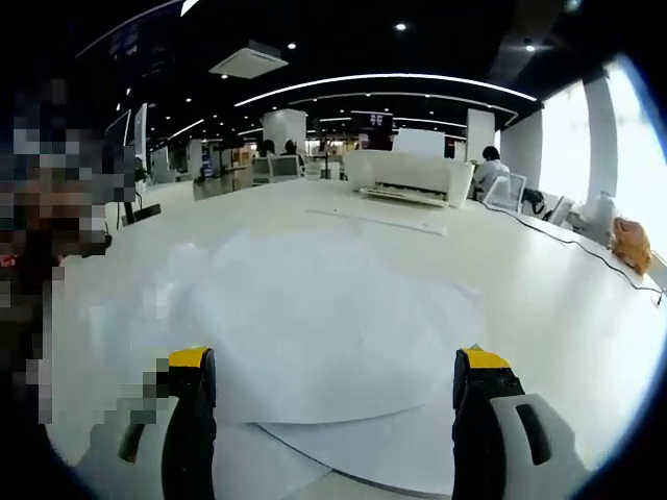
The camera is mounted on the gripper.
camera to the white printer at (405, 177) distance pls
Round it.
0.65 metres
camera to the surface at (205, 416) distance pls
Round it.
0.05 metres
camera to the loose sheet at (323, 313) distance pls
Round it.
0.17 metres
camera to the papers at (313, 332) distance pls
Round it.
0.15 metres
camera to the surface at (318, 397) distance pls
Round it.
0.10 metres
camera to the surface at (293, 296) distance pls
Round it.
0.19 metres
